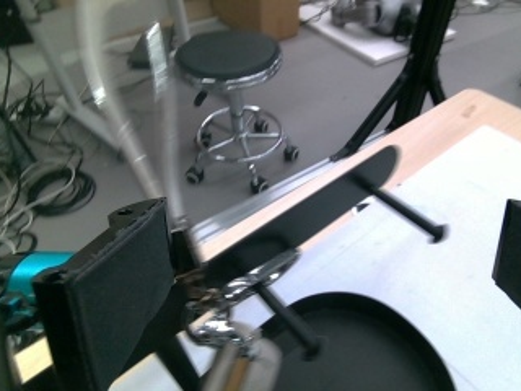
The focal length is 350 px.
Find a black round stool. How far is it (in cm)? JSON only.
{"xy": [227, 61], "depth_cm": 100.8}
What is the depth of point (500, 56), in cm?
206.1
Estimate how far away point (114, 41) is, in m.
1.998
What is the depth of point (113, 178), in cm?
128.8
